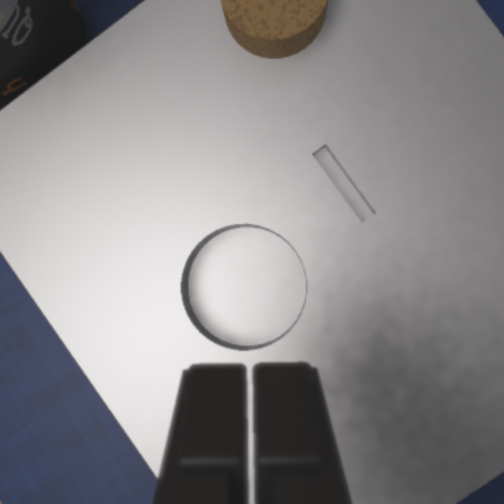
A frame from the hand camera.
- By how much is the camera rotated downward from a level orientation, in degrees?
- 86°
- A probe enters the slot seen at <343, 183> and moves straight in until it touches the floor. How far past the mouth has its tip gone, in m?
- 0.005 m
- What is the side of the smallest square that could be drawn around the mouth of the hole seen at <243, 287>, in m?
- 0.039 m
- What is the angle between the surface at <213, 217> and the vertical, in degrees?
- 90°
